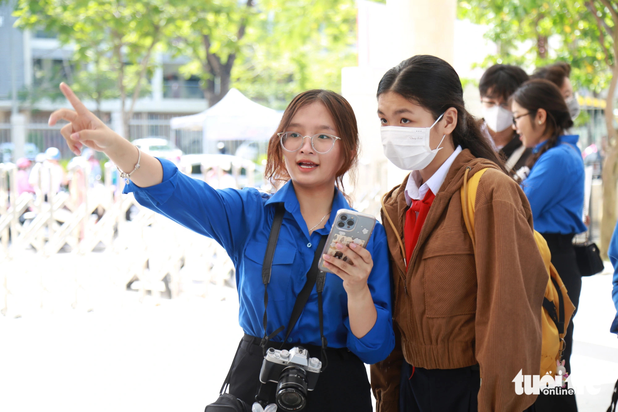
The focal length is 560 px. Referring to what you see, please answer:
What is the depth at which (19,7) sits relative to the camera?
44.6ft

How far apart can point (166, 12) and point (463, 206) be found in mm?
12811

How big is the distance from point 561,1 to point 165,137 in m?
16.5

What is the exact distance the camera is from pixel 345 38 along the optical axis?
16.3 meters

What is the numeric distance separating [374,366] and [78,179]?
6219 millimetres

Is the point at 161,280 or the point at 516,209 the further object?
the point at 161,280

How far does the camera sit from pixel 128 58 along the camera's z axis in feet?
49.7

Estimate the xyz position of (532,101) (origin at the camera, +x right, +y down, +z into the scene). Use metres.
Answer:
(1.21, -0.57, 3.05)

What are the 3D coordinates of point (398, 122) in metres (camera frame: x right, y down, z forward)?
(0.29, -0.27, 1.82)

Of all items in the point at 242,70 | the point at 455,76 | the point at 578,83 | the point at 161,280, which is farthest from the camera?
the point at 242,70

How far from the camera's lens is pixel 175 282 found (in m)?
6.62

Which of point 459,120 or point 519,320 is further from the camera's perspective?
point 459,120

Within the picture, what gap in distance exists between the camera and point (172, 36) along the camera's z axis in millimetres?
14031

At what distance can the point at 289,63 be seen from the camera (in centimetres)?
2066

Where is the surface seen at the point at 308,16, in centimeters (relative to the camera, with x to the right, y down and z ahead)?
(-2, -479, 1423)

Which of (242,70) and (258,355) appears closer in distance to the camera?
(258,355)

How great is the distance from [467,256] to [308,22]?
13.6 m

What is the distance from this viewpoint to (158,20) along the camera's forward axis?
12992mm

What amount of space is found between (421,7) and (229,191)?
2.89 meters

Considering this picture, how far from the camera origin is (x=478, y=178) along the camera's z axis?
165 centimetres

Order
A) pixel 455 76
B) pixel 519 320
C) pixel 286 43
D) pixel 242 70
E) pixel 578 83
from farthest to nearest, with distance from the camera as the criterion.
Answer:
pixel 242 70, pixel 286 43, pixel 578 83, pixel 455 76, pixel 519 320

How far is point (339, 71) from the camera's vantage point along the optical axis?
19266mm

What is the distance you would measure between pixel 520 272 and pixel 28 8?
1349 cm
